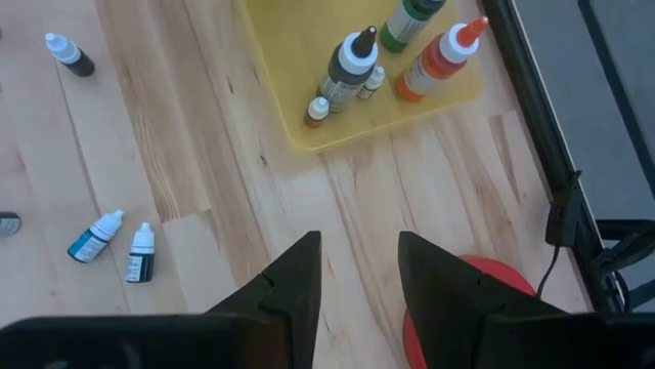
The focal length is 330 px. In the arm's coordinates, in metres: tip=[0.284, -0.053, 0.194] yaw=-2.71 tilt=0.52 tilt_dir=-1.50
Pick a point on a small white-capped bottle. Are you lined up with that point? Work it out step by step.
Small white-capped bottle: at (85, 249)
Going straight down, the gripper lands at: (296, 231)
Offset right in the image ≈ -0.169 m
Offset up in the image ≈ -0.013 m
Image right, in the arm's axes = (cos(yaw), sin(yaw)) = (cos(-2.71), sin(-2.71)) = (-0.908, -0.418)
Image up, in the arm's axes = (-sin(yaw), cos(yaw)) = (0.418, -0.908)
Move = offset right × image right + offset up × image up = -0.169 × (-0.908, -0.418) + (-0.013) × (0.418, -0.908) = (0.148, 0.082) m
Goal = tip + move = (0.284, -0.053) + (0.148, 0.082) = (0.432, 0.029) m
Length of the move = √(0.148² + 0.082²) = 0.169 m
Lined up (within 0.02 m)? 0.169 ≥ 0.02, so no
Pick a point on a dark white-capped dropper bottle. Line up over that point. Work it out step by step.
Dark white-capped dropper bottle: at (67, 52)
Going straight down, the gripper lands at: (296, 231)
Offset right in the image ≈ -0.188 m
Offset up in the image ≈ 0.140 m
Image right, in the arm's axes = (cos(yaw), sin(yaw)) = (cos(-2.71), sin(-2.71)) = (-0.908, -0.418)
Image up, in the arm's axes = (-sin(yaw), cos(yaw)) = (0.418, -0.908)
Move = offset right × image right + offset up × image up = -0.188 × (-0.908, -0.418) + 0.140 × (0.418, -0.908) = (0.229, -0.049) m
Goal = tip + move = (0.284, -0.053) + (0.229, -0.049) = (0.513, -0.102) m
Length of the move = √(0.229² + (-0.049)²) = 0.234 m
Lined up to begin with (within 0.02 m)? 0.234 ≥ 0.02, so no
